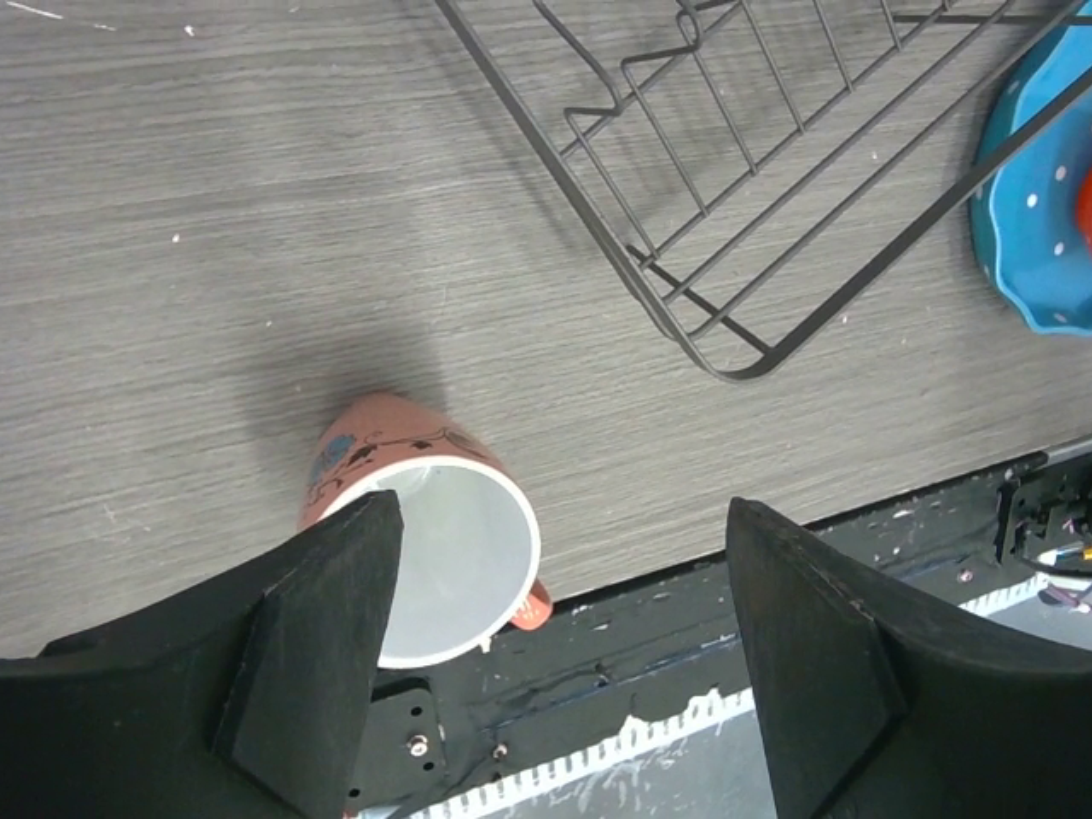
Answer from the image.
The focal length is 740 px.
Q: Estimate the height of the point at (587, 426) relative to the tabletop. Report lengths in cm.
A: 0.0 centimeters
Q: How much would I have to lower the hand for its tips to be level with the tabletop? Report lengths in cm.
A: 19.4 centimeters
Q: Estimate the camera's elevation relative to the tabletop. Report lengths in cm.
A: 31.8 centimeters
